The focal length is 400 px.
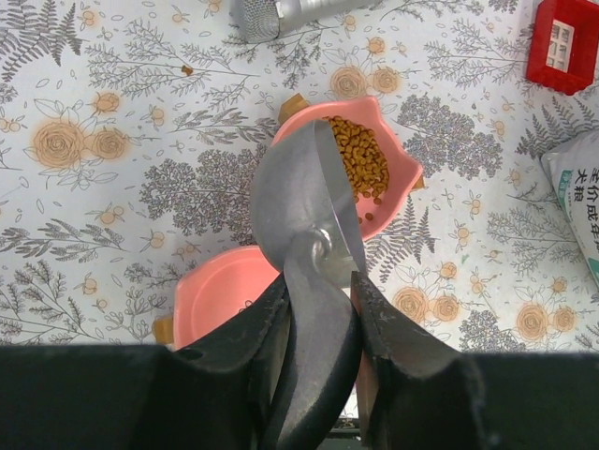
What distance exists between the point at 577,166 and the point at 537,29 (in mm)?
183

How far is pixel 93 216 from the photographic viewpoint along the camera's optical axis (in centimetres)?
37.3

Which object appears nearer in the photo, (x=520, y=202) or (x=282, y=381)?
(x=282, y=381)

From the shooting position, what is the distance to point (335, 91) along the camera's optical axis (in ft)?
1.363

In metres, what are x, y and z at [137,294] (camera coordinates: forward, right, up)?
(0.372, -0.145, -0.063)

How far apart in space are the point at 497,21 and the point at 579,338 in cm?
37.9

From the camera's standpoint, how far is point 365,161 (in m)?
0.374

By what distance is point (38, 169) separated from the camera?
0.371 metres

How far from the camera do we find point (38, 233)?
0.366 meters

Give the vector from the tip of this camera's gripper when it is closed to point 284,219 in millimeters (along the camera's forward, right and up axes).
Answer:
(9, -15, 22)

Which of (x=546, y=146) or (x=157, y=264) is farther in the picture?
(x=546, y=146)

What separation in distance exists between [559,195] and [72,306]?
0.498 meters

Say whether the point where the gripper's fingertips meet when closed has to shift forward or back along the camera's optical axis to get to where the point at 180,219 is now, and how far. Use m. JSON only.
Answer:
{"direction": "forward", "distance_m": 0.234}

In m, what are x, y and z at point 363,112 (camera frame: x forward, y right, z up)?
(0.356, 0.058, 0.099)

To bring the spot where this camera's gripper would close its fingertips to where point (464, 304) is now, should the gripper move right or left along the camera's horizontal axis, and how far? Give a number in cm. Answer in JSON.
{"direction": "right", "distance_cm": 16.7}

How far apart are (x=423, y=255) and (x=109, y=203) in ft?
1.010

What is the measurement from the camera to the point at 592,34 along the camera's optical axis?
17.27 inches

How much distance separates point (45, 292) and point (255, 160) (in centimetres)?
21.7

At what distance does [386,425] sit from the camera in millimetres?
65

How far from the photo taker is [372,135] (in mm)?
374

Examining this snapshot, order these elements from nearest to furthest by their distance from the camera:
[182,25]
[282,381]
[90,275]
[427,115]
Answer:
[282,381]
[90,275]
[182,25]
[427,115]

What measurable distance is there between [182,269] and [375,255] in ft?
0.615

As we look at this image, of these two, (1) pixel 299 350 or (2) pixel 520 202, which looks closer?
(1) pixel 299 350

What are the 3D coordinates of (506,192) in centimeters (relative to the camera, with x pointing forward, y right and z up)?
(43.3, 23.3, 3.6)

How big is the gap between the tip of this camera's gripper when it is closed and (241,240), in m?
0.249

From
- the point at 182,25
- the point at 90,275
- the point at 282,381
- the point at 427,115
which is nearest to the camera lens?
the point at 282,381

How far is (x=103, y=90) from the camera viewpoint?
0.385 meters
